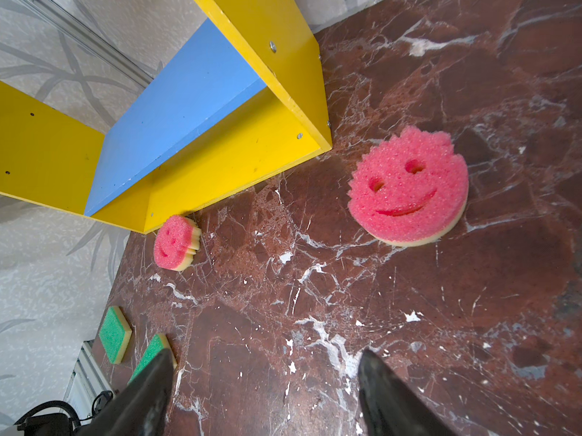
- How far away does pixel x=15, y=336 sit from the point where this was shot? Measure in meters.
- In camera coordinates, pixel x=15, y=336 has a depth of 0.515m.
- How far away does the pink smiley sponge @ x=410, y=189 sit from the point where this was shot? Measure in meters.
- In camera coordinates, the pink smiley sponge @ x=410, y=189 has a depth of 0.240m.
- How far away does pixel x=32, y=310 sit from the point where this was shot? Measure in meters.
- In camera coordinates, pixel x=32, y=310 has a depth of 0.537m.
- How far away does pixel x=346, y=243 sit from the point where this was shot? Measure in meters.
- In camera coordinates, pixel x=346, y=243 has a depth of 0.298m.
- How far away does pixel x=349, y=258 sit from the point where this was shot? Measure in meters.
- In camera coordinates, pixel x=349, y=258 has a depth of 0.291m.
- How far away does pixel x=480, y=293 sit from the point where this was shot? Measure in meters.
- In camera coordinates, pixel x=480, y=293 has a depth of 0.224m.
